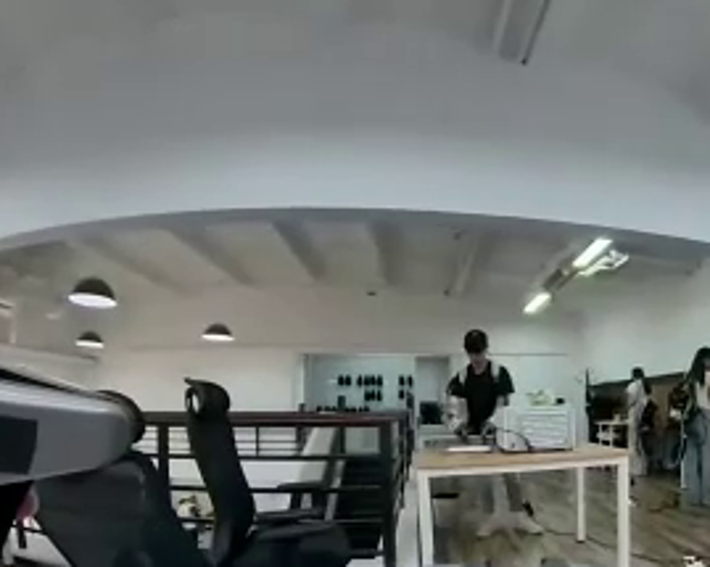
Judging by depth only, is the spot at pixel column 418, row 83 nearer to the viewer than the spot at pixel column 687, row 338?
Yes
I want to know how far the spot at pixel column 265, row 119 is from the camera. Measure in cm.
~248 centimeters
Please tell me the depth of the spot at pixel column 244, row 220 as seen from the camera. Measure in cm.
~248 centimeters
